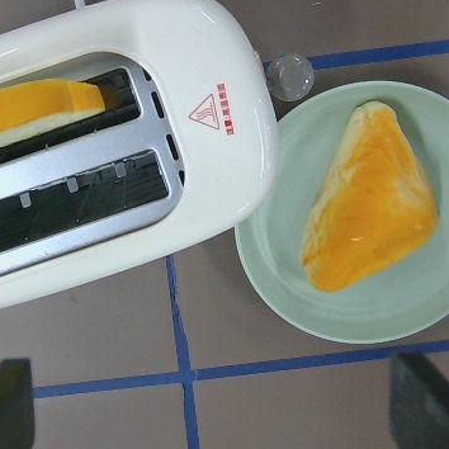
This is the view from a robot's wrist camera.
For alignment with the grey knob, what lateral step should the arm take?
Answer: 5.2 cm to the right
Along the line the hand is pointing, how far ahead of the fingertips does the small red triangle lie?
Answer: 12.5 cm
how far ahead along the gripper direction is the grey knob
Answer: 15.0 cm
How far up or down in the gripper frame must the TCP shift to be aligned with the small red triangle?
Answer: 6.5 cm up
